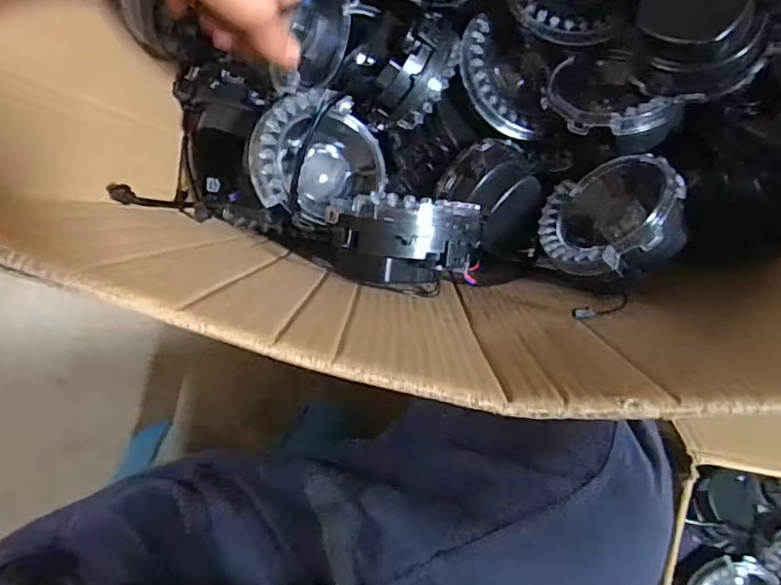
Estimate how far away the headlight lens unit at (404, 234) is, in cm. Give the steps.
Opposite edges: (328, 221), (478, 241)
Real size ≈ 11.3 cm
Apparent size = √((478 - 328)² + (241 - 221)²) = 151 px
Focal length ≈ 570 px
Distance from the camera = focal length · real size / apparent size = 570 · 11.3 / 151 = 42.7 cm
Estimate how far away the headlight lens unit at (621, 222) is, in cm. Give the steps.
Opposite edges: (538, 220), (685, 220)
Real size ≈ 12.0 cm
Apparent size = 685 - 538 = 147 px
Distance from the camera = focal length · real size / apparent size = 570 · 12.0 / 147 = 46.5 cm
